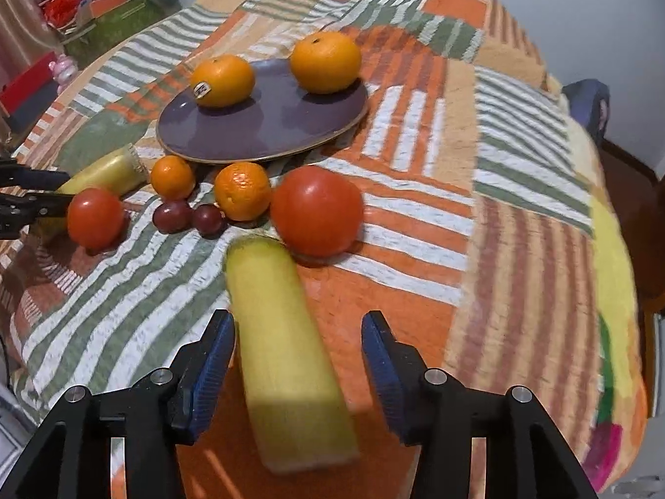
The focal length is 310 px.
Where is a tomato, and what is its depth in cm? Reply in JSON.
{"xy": [317, 210], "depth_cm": 14.9}
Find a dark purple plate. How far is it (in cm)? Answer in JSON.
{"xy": [281, 119], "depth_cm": 25.0}
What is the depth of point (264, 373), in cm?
11.1
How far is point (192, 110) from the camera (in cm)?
27.3
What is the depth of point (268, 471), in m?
0.10
